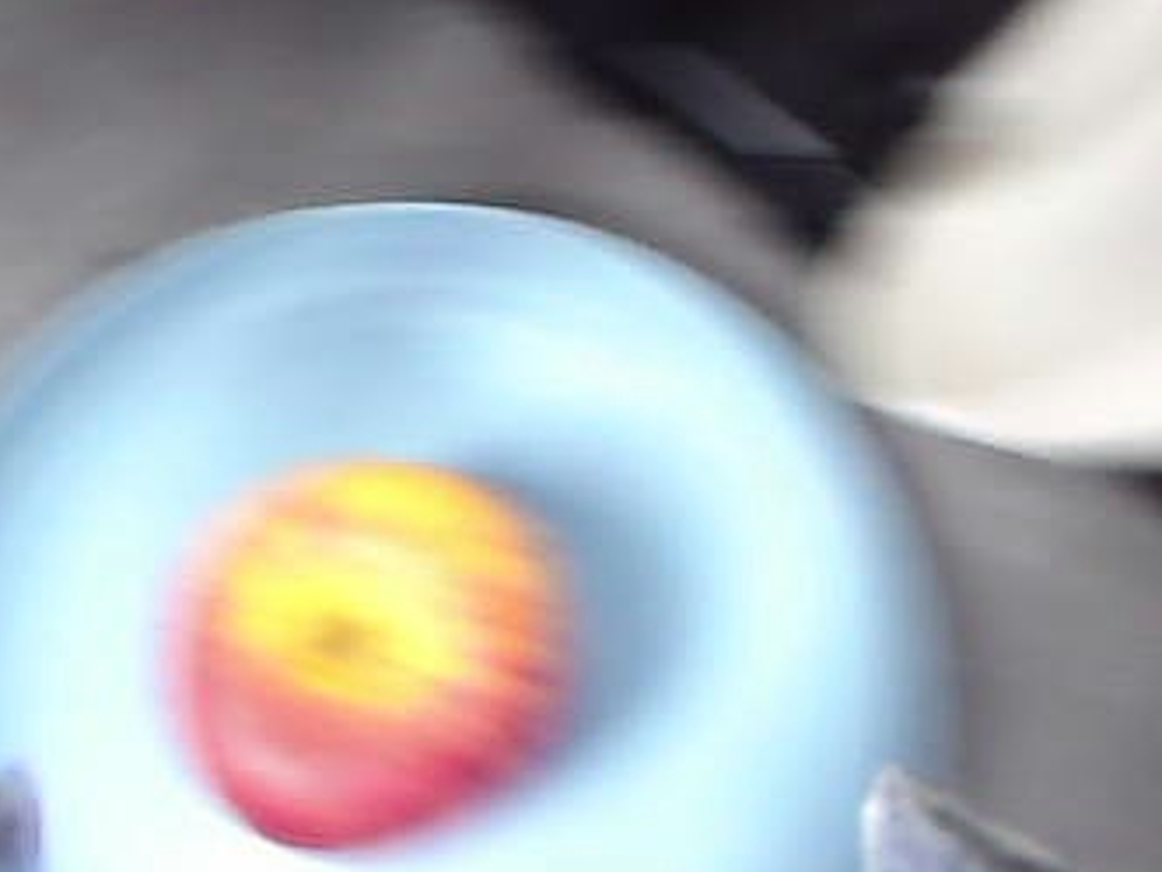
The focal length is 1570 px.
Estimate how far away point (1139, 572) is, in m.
0.304
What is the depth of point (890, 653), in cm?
30.7
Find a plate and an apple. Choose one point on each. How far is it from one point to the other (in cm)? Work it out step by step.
Plate: at (715, 838), depth ≈ 29.7 cm
Apple: at (369, 642), depth ≈ 25.1 cm
Gap in the image plane ≈ 7.5 cm
Depth gap = 29.7 - 25.1 = 4.6 cm
Distance = √(gap in the image plane² + depth gap²) = √(7.5² + 4.6²) = 8.8 cm
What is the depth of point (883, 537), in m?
0.311
